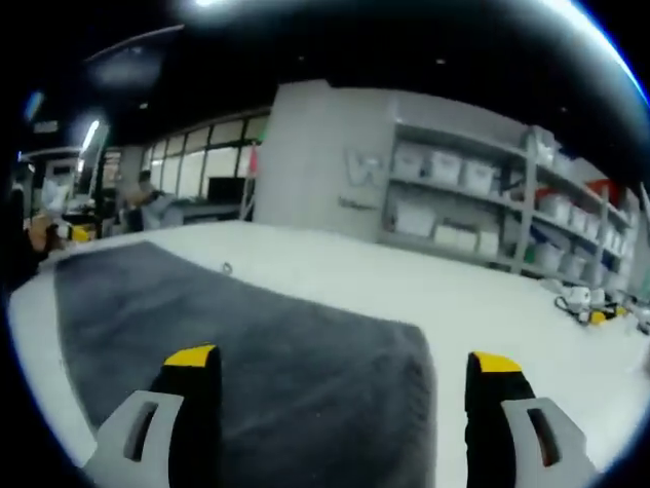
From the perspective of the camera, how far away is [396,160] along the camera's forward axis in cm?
196.0

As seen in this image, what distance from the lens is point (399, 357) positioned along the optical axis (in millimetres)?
205

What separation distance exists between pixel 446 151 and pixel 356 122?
1.161 meters

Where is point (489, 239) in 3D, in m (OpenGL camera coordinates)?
(1.730, 0.065, -1.828)

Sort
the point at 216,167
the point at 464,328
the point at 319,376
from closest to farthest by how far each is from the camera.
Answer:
the point at 319,376
the point at 464,328
the point at 216,167

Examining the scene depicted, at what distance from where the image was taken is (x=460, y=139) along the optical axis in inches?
65.28

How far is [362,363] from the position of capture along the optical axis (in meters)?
0.195

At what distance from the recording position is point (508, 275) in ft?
2.192

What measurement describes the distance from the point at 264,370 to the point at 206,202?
106.96 inches

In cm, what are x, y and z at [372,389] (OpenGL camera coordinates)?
(4.0, -12.9, -15.8)

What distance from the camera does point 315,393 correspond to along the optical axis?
150 mm

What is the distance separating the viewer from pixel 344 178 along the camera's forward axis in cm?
260.4

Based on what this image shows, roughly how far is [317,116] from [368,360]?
296.5cm

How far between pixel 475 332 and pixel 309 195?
2633 mm

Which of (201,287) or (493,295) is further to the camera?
(493,295)

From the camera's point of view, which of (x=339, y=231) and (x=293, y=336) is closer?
(x=293, y=336)

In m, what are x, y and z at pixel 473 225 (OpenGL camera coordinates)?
(1.771, 0.243, -2.161)

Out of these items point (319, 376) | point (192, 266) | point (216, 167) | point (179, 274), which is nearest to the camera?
point (319, 376)

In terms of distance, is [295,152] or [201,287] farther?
[295,152]

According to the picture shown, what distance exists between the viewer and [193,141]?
3.882m

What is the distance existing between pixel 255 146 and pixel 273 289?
9.015ft

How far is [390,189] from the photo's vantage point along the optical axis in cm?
243.5

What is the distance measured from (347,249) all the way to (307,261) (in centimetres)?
25.2
